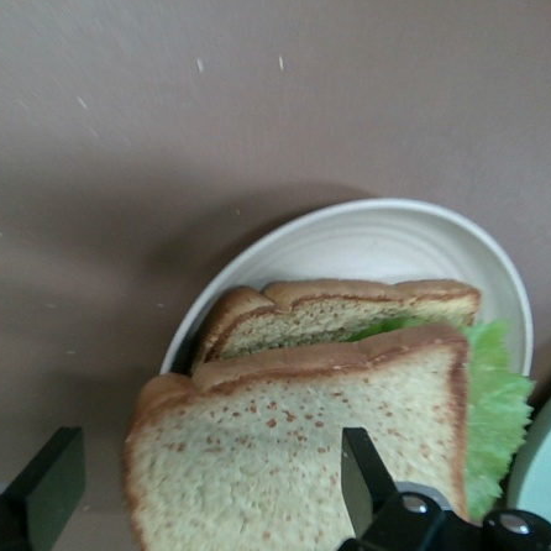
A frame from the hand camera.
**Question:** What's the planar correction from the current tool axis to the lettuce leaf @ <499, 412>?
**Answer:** In the end effector's frame, pointing the fingers straight at the lettuce leaf @ <499, 412> calls for a shift of 14.1 centimetres to the right and 2.2 centimetres down.

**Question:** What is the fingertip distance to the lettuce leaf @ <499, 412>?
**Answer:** approx 16.2 centimetres

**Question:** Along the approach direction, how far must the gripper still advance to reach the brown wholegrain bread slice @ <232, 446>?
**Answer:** About 2.8 centimetres, forward only.

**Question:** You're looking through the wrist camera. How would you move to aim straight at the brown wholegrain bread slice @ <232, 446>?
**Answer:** Correction is 0.6 centimetres to the right and 1.6 centimetres down.

